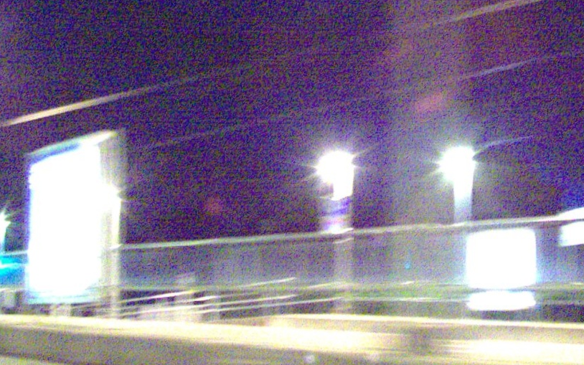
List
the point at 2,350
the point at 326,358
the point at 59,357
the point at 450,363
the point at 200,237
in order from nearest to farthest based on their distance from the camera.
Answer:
the point at 450,363 < the point at 326,358 < the point at 200,237 < the point at 59,357 < the point at 2,350

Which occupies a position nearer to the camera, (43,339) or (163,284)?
(163,284)

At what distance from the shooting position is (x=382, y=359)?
4.92 metres

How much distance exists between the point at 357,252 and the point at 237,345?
46.1 m

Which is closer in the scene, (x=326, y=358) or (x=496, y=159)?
(x=326, y=358)

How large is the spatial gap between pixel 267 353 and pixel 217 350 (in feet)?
2.13

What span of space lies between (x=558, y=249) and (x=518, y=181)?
3928 cm

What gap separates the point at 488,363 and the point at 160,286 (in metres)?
3.79

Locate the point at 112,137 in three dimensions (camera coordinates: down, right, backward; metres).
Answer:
(-0.48, -2.02, -8.36)

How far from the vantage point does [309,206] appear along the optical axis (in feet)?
170

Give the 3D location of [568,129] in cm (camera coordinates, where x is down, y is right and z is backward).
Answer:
(-94, 510, -1317)

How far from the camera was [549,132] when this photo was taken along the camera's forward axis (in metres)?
12.2

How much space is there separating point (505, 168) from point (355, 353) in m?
41.8

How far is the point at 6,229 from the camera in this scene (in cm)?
4948

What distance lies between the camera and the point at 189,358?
20.9ft

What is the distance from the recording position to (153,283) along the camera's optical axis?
7.37 m

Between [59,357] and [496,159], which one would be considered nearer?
[59,357]

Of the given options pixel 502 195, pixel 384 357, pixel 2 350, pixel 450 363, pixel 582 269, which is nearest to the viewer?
pixel 582 269

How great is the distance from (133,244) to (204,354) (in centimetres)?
178

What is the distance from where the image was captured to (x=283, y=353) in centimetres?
560

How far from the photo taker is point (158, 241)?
23.9 ft

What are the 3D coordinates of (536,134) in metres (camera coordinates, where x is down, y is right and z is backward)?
(-0.87, 4.62, -13.51)

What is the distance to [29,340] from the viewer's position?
8435 mm
